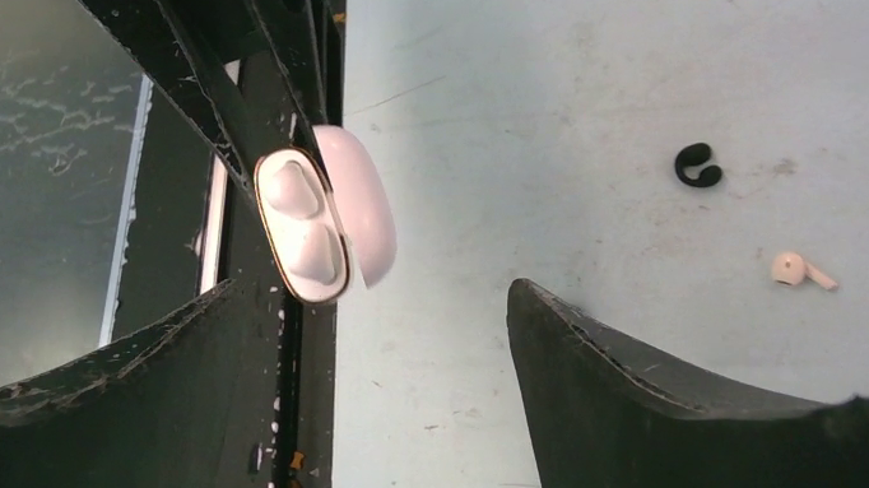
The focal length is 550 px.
Prompt: By how much should the gripper move forward to bring its tips level with the beige earbud?
Response: About 3.3 in, forward only.

Prompt: Left of the end effector or right of it, where's the beige earbud?
Response: I'd say right.

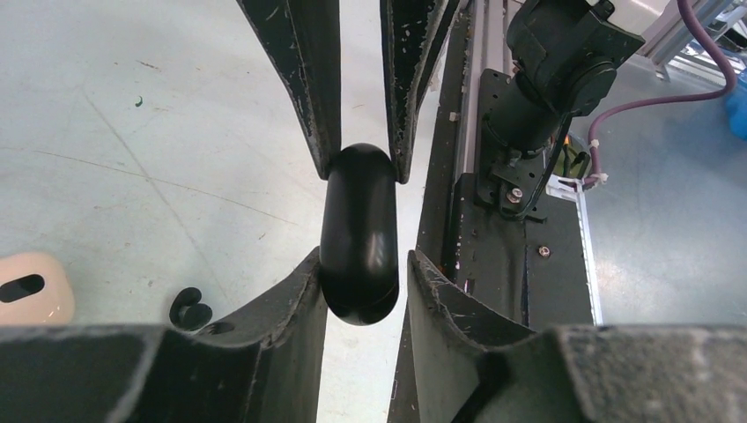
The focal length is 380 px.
Prompt: By how much should the gripper move forward to bring its tips level with the beige case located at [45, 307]?
Response: About 0.3 in, forward only.

Prompt: Left of the end effector or right of it, where's the beige case?
Response: I'd say left.

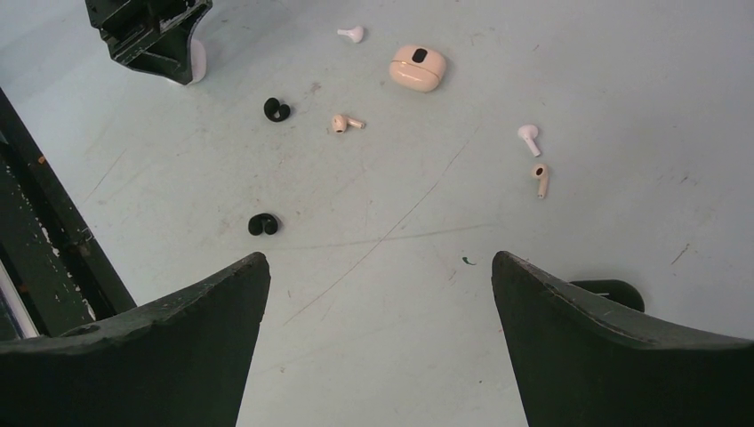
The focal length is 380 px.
Prompt: By how much should the gripper move forward to bring its tips level with the beige case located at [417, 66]?
Response: About 10.6 in, forward only.

Prompt: Left of the end effector or right of it, where's the white earbud located at [354, 33]?
Response: I'd say left.

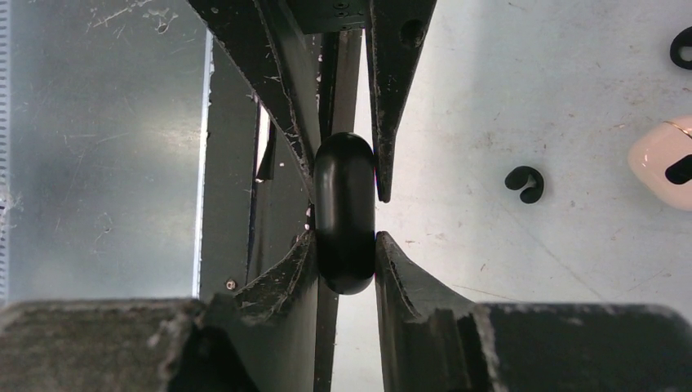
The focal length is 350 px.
Prompt: By how much should the gripper move forward to bring its tips level with the beige case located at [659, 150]?
Response: About 2.8 in, forward only.

Prompt: Left of the end effector or right of it, where's the beige case?
Response: I'd say right.

